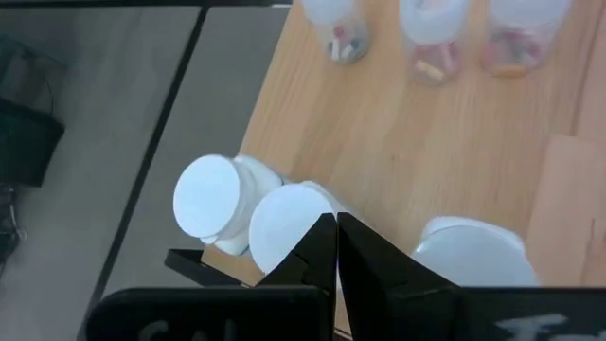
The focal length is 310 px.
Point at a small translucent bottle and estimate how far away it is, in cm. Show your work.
Location: (335, 17)
Endpoints: (318, 35), (362, 15)
Size in the image = sqrt((362 - 318)**2 + (35 - 15)**2) = 48 px
Actual size ~ 3.1 cm
Depth = focal length * actual size / size in the image = 310 * 3.1 / 48 = 20.0 cm
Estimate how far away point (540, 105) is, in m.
0.165
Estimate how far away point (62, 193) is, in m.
1.881
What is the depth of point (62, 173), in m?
1.926
